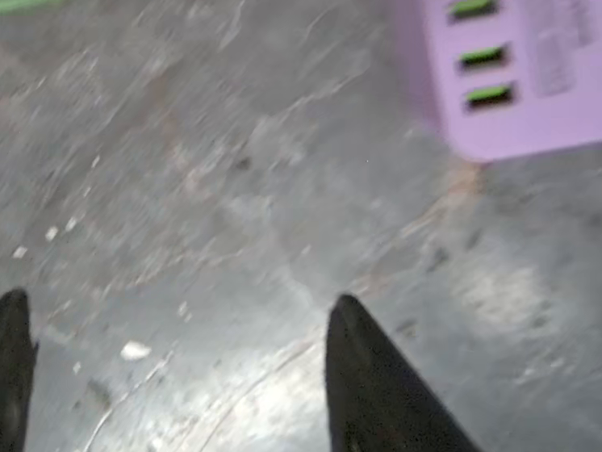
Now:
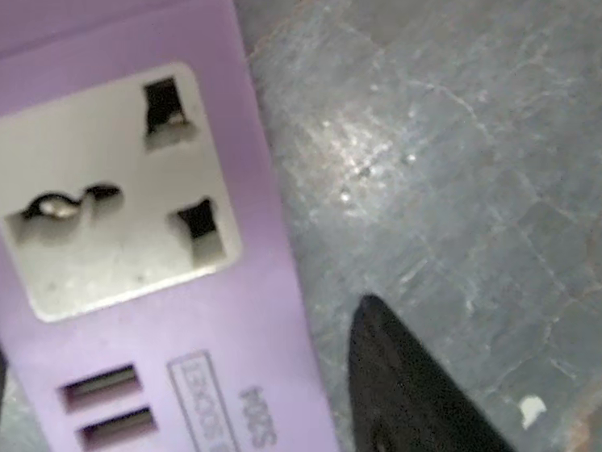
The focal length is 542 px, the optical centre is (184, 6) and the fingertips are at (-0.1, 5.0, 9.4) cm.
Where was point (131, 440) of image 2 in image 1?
[484, 20]
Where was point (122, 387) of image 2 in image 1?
out of view
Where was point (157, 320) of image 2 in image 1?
out of view
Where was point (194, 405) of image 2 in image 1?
out of view
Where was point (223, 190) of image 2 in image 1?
out of view
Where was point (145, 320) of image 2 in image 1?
out of view
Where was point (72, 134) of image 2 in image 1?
out of view
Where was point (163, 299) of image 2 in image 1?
out of view
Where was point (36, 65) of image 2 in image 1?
out of view
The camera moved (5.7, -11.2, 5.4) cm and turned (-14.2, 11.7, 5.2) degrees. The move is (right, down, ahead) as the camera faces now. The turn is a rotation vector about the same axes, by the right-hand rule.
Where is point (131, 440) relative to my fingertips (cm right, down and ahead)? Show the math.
Match in image 1: (484, 20)
Lens distortion: small
Without the rotation = (484, 20) rotated by (14.2, -11.7, -5.2) degrees = (353, -133)
Parallax in y = -133 − 440 = -573 px
Pixels from centre = -133 − 6 = -139 px
Depth = (focal length × move down − pixels from centre × move ahead) ÷ parallax = (542 × (-11.2) − (-139) × 5.4) ÷ (-573) = (-6070.4 − (-750.6)) ÷ (-573) = -5319.8 ÷ (-573) = 9.3 cm
Right of the camera ≈ -0.9 cm
Down from the camera ≈ 7.0 cm
From the fingertips = (right, down, depth) − fingertips = (-0.9, 7.0, 9.3) − (-0.1, 5.0, 9.4) = (-0.8, 2.0, -0.1) cm
Would closing now pinch that exact spot? maybe
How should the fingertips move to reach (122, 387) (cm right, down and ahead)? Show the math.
Match in image 1: out of view, so can't triangulate
Estimated depth ≈ 9.4 cm
Right of the camera ≈ -1.1 cm
Down from the camera ≈ 6.2 cm
From the fingertips = (right, down, depth) − fingertips = (-1.1, 6.2, 9.4) − (-0.1, 5.0, 9.4) = (-1.0, 1.2, 0.0) cm
Would closing now pinch that exact spot? maybe
